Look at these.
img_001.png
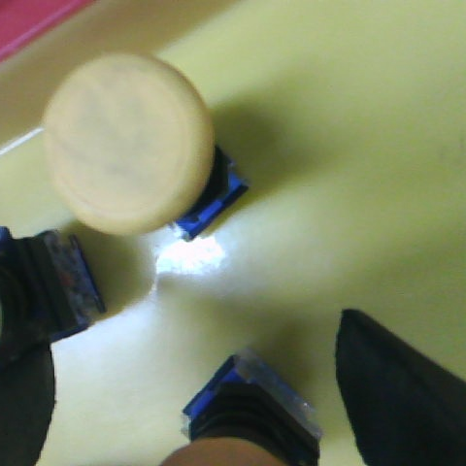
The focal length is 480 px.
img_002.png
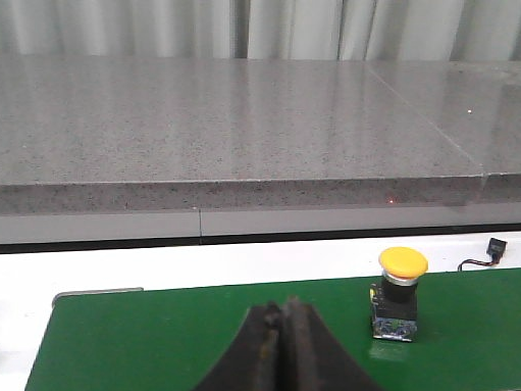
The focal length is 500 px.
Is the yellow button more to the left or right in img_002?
right
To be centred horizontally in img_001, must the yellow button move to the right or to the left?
right
